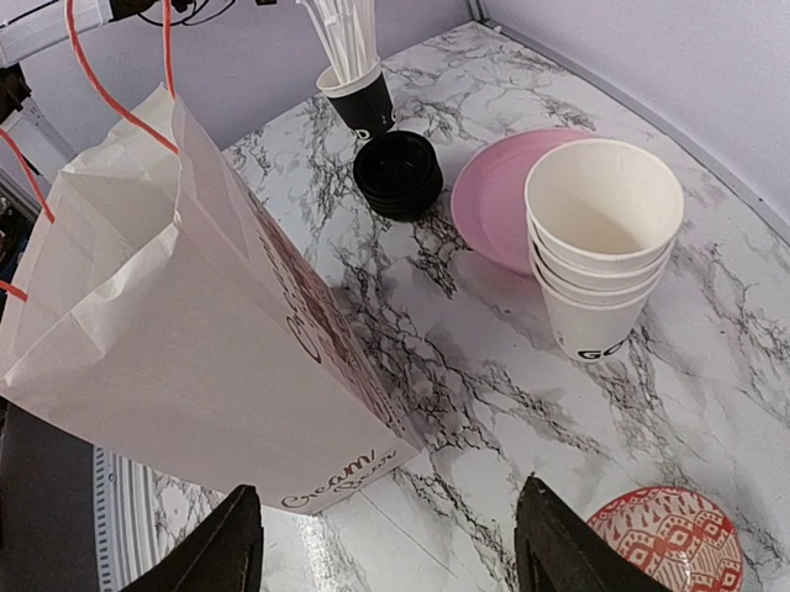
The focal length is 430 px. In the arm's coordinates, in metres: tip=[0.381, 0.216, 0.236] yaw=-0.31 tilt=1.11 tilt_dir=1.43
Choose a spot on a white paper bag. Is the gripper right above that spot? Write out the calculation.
White paper bag: at (177, 338)
Going straight down, the gripper lands at: (490, 536)
Gap right in the picture ≈ -0.078 m
Gap up in the picture ≈ 0.058 m
Picture right, in the arm's axes = (cos(yaw), sin(yaw)) = (cos(-0.31), sin(-0.31)) = (0.952, -0.305)
Picture up, in the arm's axes = (-sin(yaw), cos(yaw)) = (0.305, 0.952)
Move = gap right × picture right + gap up × picture up = -0.078 × (0.952, -0.305) + 0.058 × (0.305, 0.952) = (-0.057, 0.079) m
Goal = tip + move = (0.381, 0.216) + (-0.057, 0.079) = (0.324, 0.295) m
Distance to move = √((-0.057)² + 0.079²) = 0.097 m
Lined up (within 0.02 m)? 0.097 ≥ 0.02, so no
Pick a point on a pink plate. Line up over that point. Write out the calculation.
Pink plate: at (489, 209)
Going straight down, the gripper lands at: (490, 536)
Gap right in the picture ≈ 0.042 m
Gap up in the picture ≈ 0.305 m
Picture right, in the arm's axes = (cos(yaw), sin(yaw)) = (cos(-0.31), sin(-0.31)) = (0.952, -0.305)
Picture up, in the arm's axes = (-sin(yaw), cos(yaw)) = (0.305, 0.952)
Move = gap right × picture right + gap up × picture up = 0.042 × (0.952, -0.305) + 0.305 × (0.305, 0.952) = (0.133, 0.278) m
Goal = tip + move = (0.381, 0.216) + (0.133, 0.278) = (0.514, 0.494) m
Distance to move = √(0.133² + 0.278²) = 0.308 m
Lined up before the move (within 0.02 m)? 0.308 ≥ 0.02, so no
